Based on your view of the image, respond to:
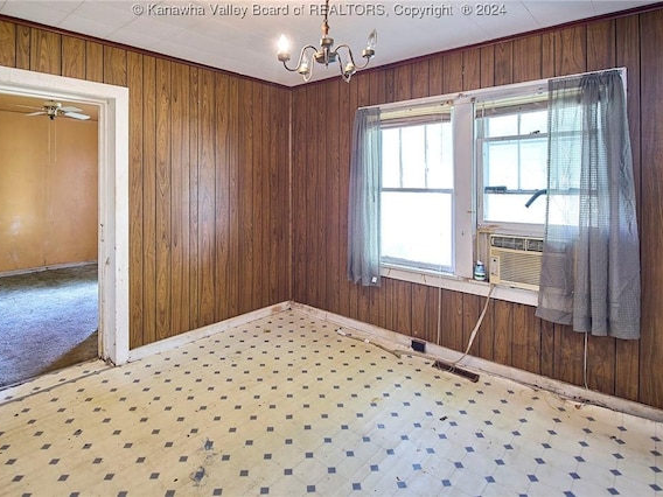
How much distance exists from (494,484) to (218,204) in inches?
126

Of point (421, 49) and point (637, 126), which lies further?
point (421, 49)

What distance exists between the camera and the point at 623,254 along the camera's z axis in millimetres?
2566

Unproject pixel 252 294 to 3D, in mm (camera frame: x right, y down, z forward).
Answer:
(-872, 508, 4431)

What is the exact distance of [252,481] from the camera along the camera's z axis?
2018 mm

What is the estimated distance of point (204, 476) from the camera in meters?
2.04

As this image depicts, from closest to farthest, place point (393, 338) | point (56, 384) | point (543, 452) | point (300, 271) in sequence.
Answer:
point (543, 452)
point (56, 384)
point (393, 338)
point (300, 271)

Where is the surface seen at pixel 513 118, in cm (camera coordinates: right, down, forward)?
(137, -98, 310)

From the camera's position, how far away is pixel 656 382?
260 cm

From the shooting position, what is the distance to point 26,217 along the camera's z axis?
666 centimetres

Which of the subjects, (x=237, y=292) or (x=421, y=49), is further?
(x=237, y=292)

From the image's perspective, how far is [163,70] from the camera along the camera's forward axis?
344 cm

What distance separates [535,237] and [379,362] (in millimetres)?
1574

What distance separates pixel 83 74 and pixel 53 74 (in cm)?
21

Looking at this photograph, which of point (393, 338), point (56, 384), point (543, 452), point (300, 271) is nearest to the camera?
point (543, 452)

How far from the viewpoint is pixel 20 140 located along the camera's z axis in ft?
21.4

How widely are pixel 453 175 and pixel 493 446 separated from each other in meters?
2.04

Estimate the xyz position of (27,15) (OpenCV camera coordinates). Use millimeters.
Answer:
(-1974, -1511, 2558)

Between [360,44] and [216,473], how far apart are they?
3.05 metres

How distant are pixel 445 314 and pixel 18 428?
3152 millimetres

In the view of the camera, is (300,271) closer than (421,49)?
No

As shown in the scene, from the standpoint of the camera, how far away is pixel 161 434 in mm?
2375

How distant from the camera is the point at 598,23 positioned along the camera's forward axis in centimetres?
268
